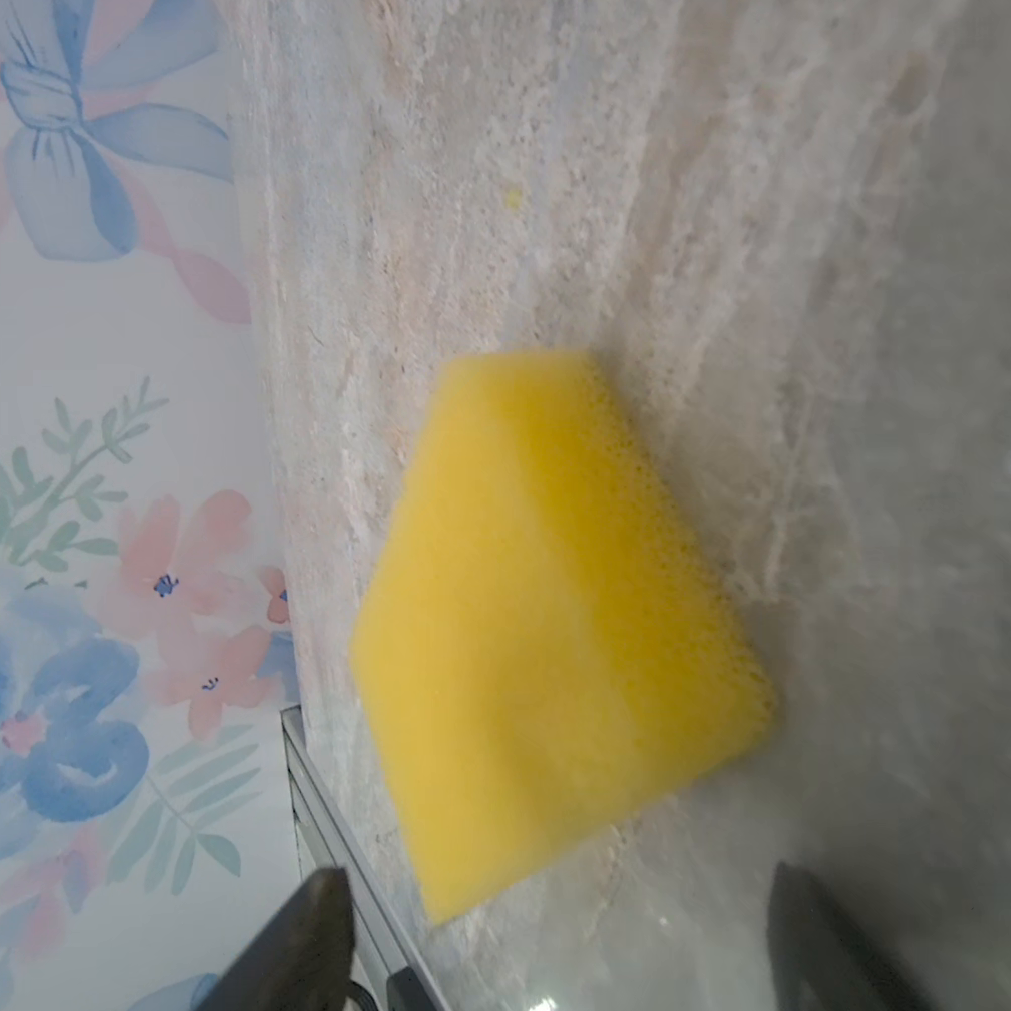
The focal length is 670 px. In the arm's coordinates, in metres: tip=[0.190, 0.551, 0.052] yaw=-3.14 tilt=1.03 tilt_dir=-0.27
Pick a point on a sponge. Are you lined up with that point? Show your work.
Sponge: at (560, 675)
Spot straight below the gripper: (713, 824)
Gap right in the image ≈ -0.008 m
Gap up in the image ≈ 0.028 m
Image right, in the arm's axes = (cos(yaw), sin(yaw)) = (cos(-3.14), sin(-3.14)) = (-1.000, -0.002)
Image up, in the arm's axes = (-sin(yaw), cos(yaw)) = (0.002, -1.000)
Move = gap right × image right + gap up × image up = -0.008 × (-1.000, -0.002) + 0.028 × (0.002, -1.000) = (0.008, -0.028) m
New position = tip + move = (0.190, 0.551) + (0.008, -0.028) = (0.198, 0.523) m
Distance to move = √(0.008² + (-0.028)²) = 0.029 m
Lined up (within 0.02 m)? 0.029 ≥ 0.02, so no
